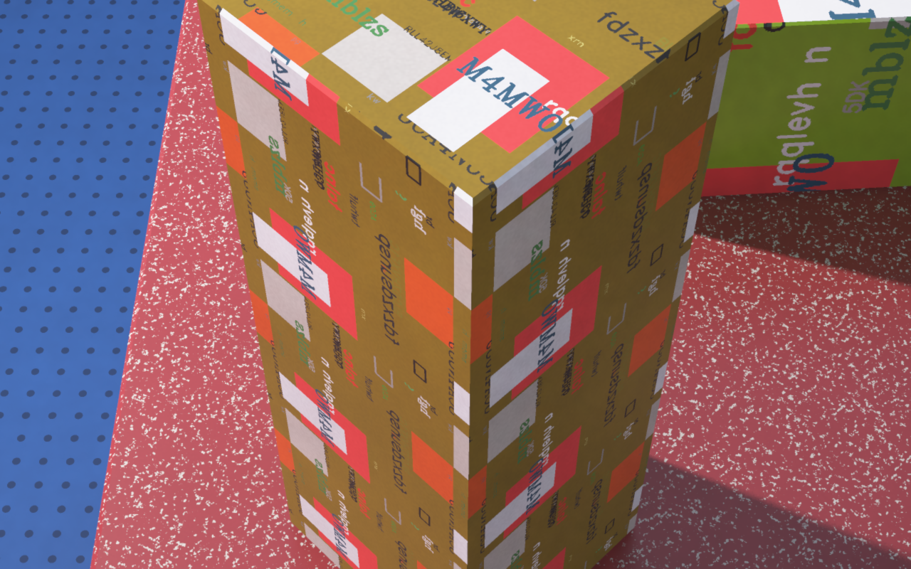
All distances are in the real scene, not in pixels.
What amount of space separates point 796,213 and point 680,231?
190mm

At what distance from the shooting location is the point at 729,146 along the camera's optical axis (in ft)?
1.539

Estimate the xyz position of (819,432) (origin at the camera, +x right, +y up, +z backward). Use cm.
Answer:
(10.5, -4.3, -43.4)

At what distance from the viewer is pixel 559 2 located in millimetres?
261

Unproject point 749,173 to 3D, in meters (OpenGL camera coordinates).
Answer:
(0.094, 0.035, -0.480)

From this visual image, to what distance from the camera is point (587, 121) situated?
245 mm

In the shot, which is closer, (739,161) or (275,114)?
(275,114)

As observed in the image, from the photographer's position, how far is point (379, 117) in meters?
0.244

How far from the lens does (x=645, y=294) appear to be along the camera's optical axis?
0.313 m

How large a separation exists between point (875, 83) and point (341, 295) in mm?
225

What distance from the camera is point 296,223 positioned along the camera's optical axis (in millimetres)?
289

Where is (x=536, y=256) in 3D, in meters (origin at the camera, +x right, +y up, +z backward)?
(0.014, 0.005, -0.262)

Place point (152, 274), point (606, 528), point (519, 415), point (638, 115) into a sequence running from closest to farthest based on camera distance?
point (638, 115) < point (519, 415) < point (606, 528) < point (152, 274)

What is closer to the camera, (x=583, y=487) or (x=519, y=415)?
(x=519, y=415)

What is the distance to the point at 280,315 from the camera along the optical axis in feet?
1.068

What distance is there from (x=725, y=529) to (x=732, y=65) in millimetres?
135

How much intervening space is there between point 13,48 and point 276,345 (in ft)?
4.463

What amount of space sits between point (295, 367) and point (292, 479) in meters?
0.062

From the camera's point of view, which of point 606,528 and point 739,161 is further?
point 739,161

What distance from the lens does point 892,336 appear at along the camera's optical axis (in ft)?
1.493

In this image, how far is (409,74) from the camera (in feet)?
0.820

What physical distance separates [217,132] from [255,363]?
3.79 inches

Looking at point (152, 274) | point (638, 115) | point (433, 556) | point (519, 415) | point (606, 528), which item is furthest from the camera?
point (152, 274)
